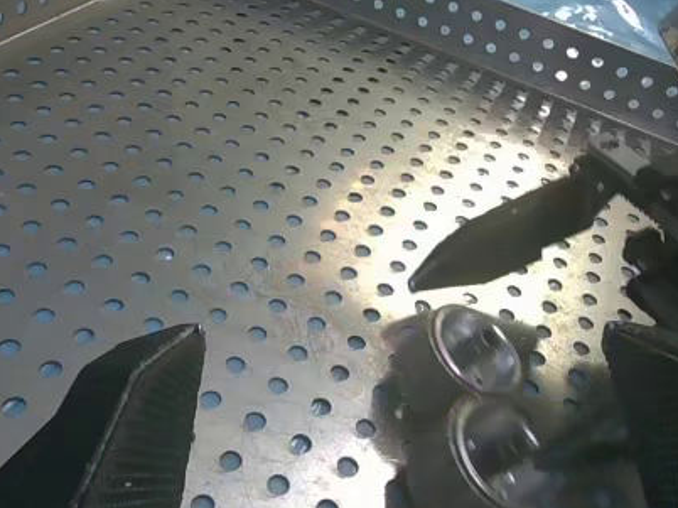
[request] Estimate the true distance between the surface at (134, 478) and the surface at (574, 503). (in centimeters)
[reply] 15.8 centimeters or so.
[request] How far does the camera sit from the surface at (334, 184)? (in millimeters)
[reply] The depth is 280 millimeters.
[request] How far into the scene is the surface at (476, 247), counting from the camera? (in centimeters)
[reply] Depth: 23.1 centimeters.
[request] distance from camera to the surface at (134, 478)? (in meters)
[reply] The surface at (134, 478) sits about 0.072 meters away.
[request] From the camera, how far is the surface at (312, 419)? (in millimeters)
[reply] The camera is 192 millimeters from the surface at (312, 419).
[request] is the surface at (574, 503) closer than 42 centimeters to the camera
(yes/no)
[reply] Yes
